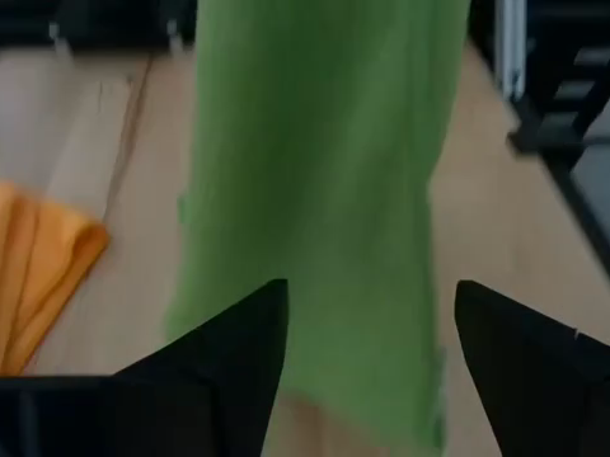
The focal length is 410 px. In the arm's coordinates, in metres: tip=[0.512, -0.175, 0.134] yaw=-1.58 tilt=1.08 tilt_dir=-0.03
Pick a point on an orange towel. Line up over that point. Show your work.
Orange towel: at (18, 246)
Where the gripper would land: (354, 438)
Error right in the picture ~ -0.201 m
Error up in the picture ~ 0.097 m
Picture right, in the arm's axes = (cos(yaw), sin(yaw)) = (cos(-1.58), sin(-1.58)) = (-0.009, -1.000)
Picture up, in the arm's axes = (-sin(yaw), cos(yaw)) = (1.000, -0.009)
Move = error right * picture right + error up * picture up = -0.201 * (-0.009, -1.000) + 0.097 * (1.000, -0.009) = (0.099, 0.200) m
New position = tip + move = (0.512, -0.175) + (0.099, 0.200) = (0.611, 0.025) m
Length of the move = sqrt(0.099**2 + 0.200**2) = 0.223 m
Already lined up (within 0.02 m)? 0.223 >= 0.02, so no
